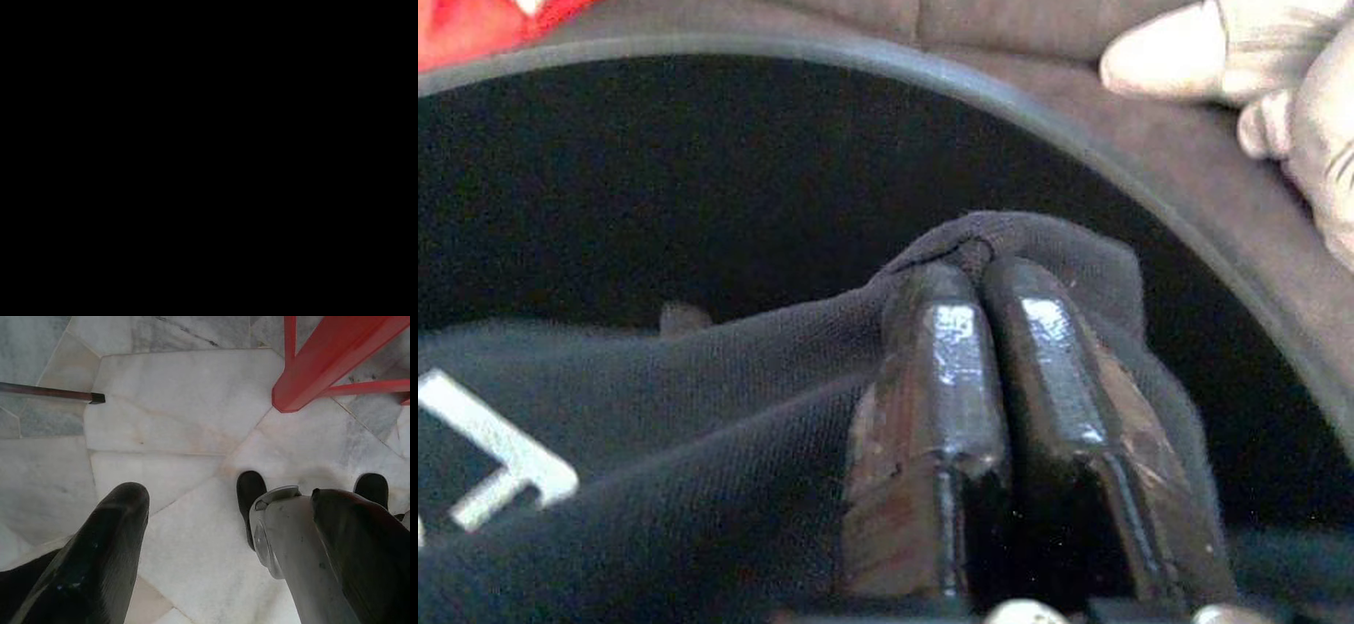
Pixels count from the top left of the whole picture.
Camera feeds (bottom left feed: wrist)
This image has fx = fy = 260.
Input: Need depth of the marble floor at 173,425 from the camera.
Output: About 64.1 centimetres
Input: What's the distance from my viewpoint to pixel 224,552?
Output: About 64.1 centimetres
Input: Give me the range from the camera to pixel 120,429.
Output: About 65.0 centimetres
